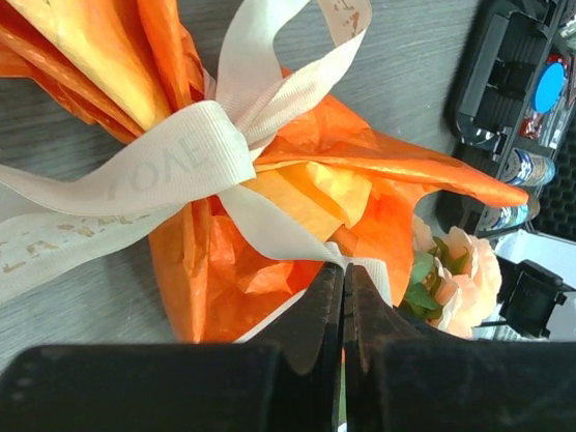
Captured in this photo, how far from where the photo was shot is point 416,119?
1.200 ft

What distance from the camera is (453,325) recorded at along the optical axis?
32.3 cm

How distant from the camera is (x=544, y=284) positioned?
528 mm

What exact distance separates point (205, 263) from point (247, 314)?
0.03 metres

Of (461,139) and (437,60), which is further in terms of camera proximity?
(461,139)

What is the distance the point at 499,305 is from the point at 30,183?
0.57 m

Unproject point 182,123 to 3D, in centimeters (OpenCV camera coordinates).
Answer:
(-2.9, -2.6, 13.2)

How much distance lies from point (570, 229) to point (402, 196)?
53.9 centimetres

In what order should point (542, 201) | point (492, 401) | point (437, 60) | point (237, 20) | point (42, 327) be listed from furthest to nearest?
point (542, 201) > point (437, 60) > point (42, 327) > point (237, 20) > point (492, 401)

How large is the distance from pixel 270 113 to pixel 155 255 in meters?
0.08

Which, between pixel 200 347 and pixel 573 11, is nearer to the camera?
pixel 200 347

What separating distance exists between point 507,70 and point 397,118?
0.470 ft

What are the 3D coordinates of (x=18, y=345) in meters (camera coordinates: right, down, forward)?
(-0.110, 0.053, 0.199)

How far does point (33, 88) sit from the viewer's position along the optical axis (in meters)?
0.17

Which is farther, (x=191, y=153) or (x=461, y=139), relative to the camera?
(x=461, y=139)

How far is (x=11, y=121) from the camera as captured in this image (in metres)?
0.17

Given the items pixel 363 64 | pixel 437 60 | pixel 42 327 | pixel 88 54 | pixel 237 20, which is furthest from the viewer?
pixel 437 60

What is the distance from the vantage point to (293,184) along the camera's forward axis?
0.17 m

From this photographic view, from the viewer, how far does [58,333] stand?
0.690 feet

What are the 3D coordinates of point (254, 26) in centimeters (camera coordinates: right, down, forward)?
(-1.3, -7.7, 18.4)

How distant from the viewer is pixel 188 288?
18.1cm

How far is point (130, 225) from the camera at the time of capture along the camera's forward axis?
0.15m

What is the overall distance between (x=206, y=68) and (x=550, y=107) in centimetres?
38.4
